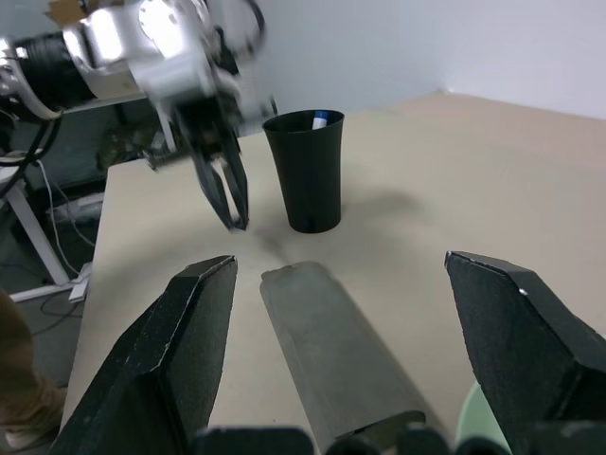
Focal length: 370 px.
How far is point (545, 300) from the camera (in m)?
0.07
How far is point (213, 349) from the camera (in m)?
0.08
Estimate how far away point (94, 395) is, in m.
0.06
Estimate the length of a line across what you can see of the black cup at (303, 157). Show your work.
Actual size ≈ 13.3 cm
Opposite edges: (303, 111), (303, 232)
Size in the image = 232 − 111 = 121 px
